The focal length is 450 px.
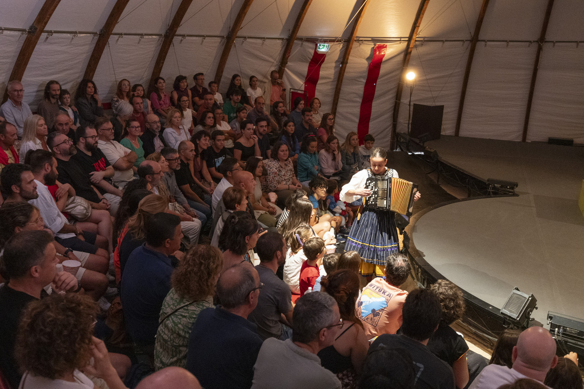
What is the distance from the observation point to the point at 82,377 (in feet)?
6.01

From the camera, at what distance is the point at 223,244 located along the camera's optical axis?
366cm

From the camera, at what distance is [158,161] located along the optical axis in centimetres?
513

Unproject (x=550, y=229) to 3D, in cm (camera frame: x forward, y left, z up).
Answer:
(612, -350, -47)

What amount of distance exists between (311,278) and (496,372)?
6.14ft

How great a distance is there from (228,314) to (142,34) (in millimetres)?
7137

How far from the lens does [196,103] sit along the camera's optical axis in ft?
28.5

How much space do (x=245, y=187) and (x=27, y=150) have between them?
2.22 meters

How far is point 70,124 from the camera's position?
19.3ft

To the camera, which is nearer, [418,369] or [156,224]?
[418,369]

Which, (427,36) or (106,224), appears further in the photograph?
(427,36)

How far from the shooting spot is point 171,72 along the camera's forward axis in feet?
29.5

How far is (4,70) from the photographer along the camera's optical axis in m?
6.41

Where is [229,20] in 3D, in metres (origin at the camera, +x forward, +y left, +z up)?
(9.25, 1.27, 3.57)

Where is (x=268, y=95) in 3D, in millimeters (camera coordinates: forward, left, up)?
(10727, 548, 2350)

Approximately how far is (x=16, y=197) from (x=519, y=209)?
6590mm

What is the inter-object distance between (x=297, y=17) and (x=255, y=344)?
9223 mm

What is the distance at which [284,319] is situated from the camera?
3.04 metres

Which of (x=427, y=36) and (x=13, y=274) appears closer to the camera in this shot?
(x=13, y=274)

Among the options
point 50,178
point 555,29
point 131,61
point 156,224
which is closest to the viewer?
point 156,224

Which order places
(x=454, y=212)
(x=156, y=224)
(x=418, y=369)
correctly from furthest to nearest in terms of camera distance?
(x=454, y=212), (x=156, y=224), (x=418, y=369)

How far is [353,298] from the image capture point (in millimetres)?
2670

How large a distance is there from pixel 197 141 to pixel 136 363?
3849 millimetres
